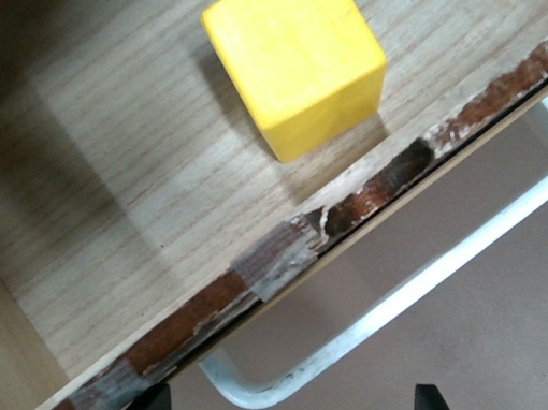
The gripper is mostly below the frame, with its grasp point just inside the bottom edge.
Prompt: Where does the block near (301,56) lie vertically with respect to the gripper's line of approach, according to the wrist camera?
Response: Up: 13 cm

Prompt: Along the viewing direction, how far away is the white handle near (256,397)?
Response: 20 cm

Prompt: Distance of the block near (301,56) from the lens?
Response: 15 cm

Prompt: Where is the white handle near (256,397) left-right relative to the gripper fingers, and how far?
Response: Left: 2 cm

